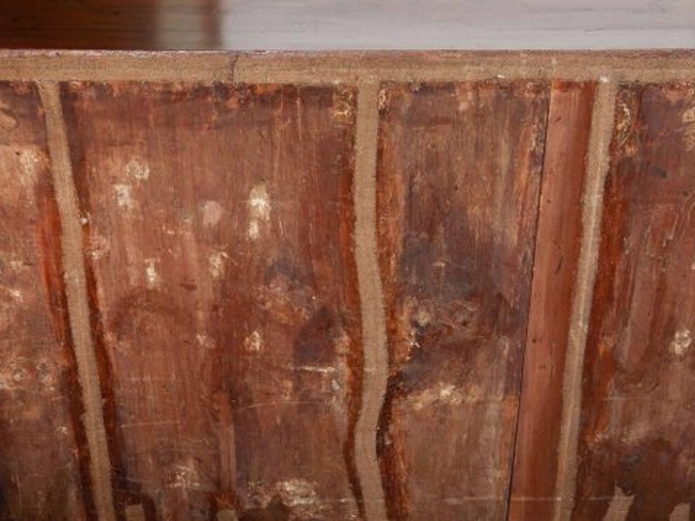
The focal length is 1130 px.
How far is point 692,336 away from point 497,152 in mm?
461

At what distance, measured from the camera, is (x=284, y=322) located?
5.89 ft

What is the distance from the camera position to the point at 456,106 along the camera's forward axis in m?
1.61

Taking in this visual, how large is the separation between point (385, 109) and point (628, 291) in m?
0.49

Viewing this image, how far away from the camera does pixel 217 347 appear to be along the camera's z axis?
1821 millimetres

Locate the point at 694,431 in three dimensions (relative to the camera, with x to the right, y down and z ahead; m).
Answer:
(0.58, 0.29, 1.88)

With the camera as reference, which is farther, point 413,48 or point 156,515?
point 156,515

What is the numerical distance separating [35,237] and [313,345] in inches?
18.1

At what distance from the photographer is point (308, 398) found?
187cm

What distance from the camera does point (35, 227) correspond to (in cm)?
171

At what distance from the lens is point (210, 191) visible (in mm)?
1678

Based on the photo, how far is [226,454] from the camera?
6.32ft

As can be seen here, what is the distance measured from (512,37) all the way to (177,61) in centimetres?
48

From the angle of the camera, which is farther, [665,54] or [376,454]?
[376,454]

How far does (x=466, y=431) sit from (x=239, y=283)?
0.47 m

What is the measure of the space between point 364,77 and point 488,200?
0.88 feet

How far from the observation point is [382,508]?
1.98 metres

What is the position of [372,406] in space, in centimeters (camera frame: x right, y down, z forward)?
(4, 24, 187)

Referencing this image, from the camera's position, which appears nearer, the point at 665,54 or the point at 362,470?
the point at 665,54

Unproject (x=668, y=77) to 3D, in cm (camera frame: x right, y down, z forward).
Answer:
(45, -26, 158)

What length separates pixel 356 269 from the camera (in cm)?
174
